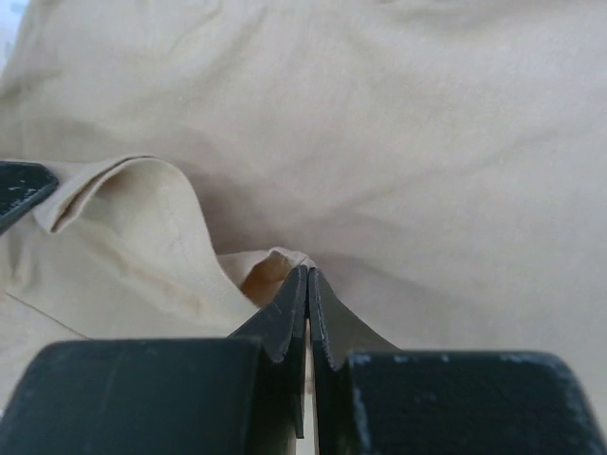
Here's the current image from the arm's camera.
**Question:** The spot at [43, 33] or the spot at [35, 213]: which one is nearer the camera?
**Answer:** The spot at [35, 213].

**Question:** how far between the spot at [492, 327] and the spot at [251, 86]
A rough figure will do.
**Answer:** Around 171 millimetres.

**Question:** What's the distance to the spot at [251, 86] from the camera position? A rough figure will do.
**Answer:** Around 196 millimetres.

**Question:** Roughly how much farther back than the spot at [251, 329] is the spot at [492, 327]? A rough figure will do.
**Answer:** Around 92 millimetres.

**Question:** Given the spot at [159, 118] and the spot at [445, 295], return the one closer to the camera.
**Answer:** The spot at [445, 295].

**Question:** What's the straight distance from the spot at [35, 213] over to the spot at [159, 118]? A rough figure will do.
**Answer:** Around 82 millimetres.

